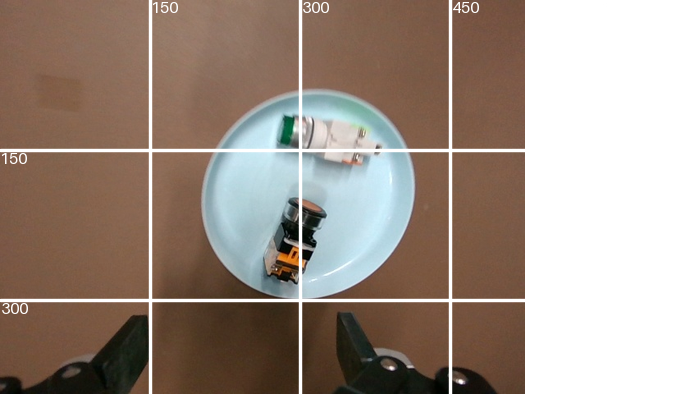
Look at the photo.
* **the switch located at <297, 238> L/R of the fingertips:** right
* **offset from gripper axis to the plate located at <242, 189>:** 0.009 m to the left / 0.062 m up
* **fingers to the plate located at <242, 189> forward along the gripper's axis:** 0.115 m
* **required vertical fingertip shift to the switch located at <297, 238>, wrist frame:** 0.023 m up
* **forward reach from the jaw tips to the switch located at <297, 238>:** 0.098 m
